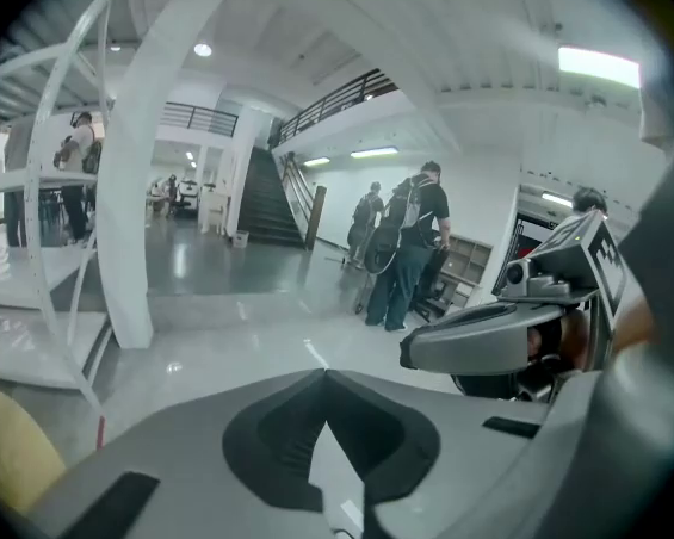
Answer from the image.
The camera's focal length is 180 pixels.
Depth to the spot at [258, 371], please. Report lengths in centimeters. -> 85.1 cm
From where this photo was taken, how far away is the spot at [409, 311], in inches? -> 86.1 in
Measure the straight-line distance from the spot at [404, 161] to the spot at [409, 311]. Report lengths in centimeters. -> 321.0 cm
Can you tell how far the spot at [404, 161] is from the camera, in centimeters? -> 349.0 cm
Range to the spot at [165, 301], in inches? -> 35.3 in
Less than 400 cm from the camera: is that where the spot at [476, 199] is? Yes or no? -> yes
